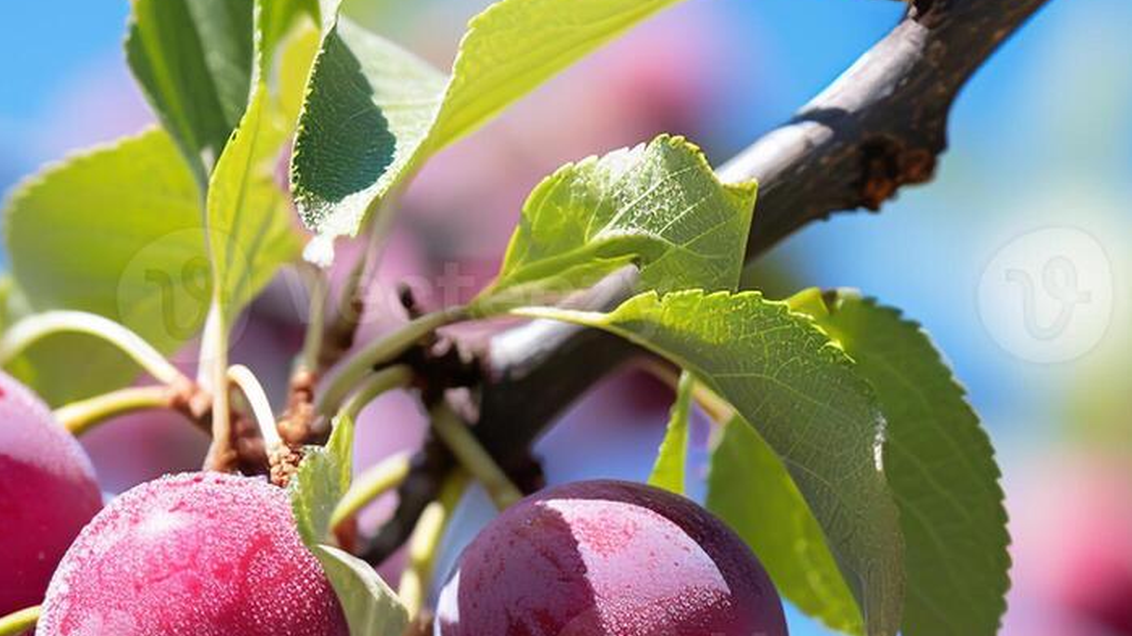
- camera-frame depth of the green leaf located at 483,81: 305 millimetres
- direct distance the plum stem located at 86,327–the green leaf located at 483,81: 64 millimetres
